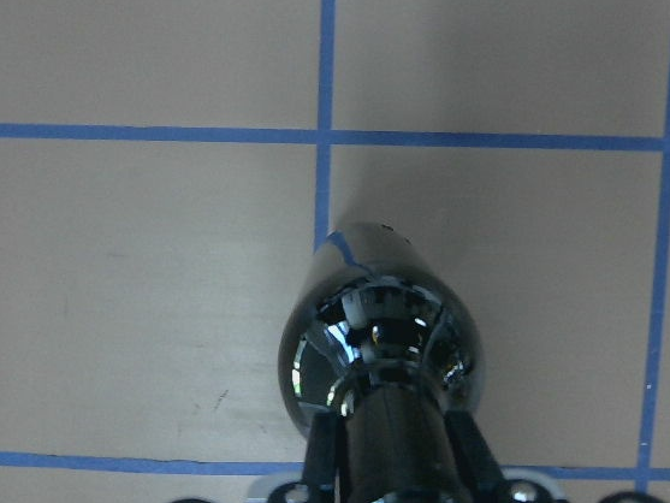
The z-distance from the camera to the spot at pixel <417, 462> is 12.1 cm.
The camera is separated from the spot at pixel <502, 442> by 40.7 cm.
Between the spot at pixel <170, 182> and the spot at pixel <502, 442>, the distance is 30.4 cm.
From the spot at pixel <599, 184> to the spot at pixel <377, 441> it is 32.1 cm.
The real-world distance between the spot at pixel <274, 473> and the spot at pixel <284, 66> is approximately 29.3 cm.
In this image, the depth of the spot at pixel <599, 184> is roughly 38.4 cm.
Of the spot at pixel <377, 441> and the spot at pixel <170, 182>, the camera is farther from the spot at pixel <170, 182>.
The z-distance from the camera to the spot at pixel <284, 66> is 38.1 cm.
